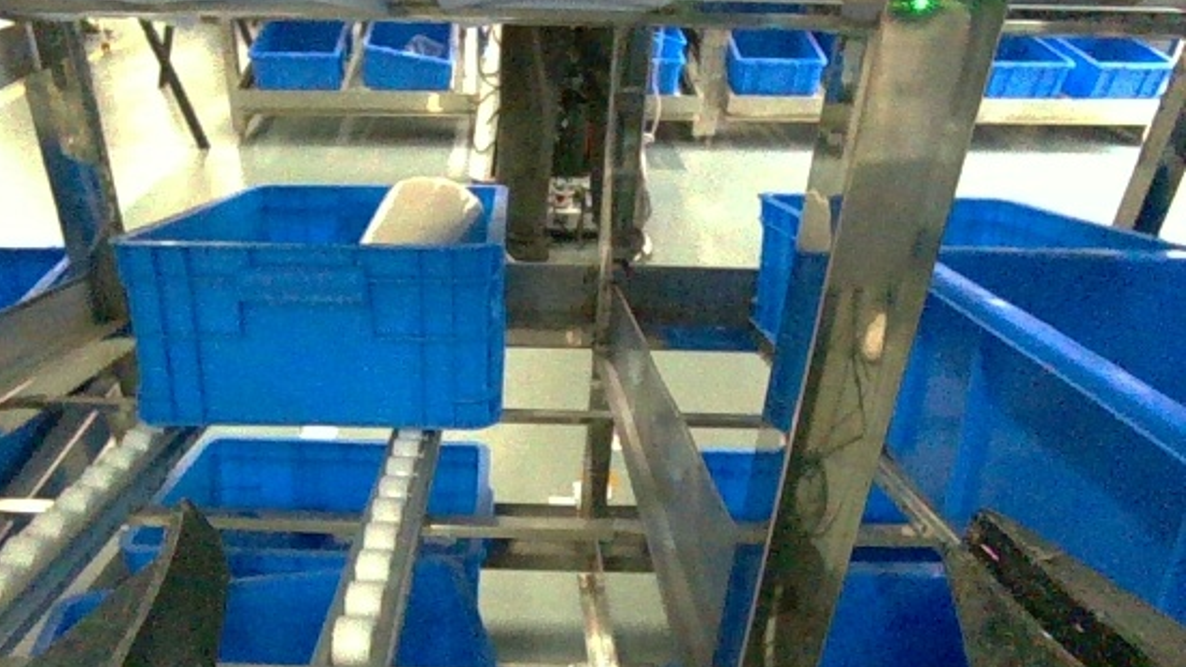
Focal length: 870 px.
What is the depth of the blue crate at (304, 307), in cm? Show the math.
Actual size ~ 30.8 cm
Edge pixels: (130, 307), (504, 307)
Size in pixels = 504 - 130 = 374 px
Depth = focal length * actual size / size in pixels = 870 * 30.8 / 374 = 71.6 cm
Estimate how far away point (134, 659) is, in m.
0.080
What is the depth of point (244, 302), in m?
0.705
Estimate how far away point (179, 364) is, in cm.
72.4
